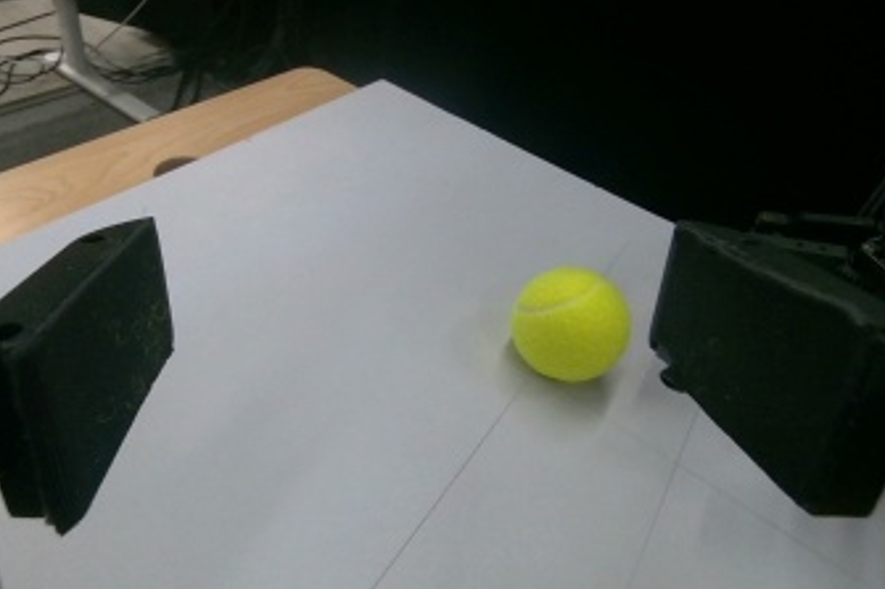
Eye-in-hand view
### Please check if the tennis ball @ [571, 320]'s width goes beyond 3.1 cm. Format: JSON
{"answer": true}

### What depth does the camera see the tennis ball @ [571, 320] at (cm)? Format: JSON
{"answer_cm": 31.0}

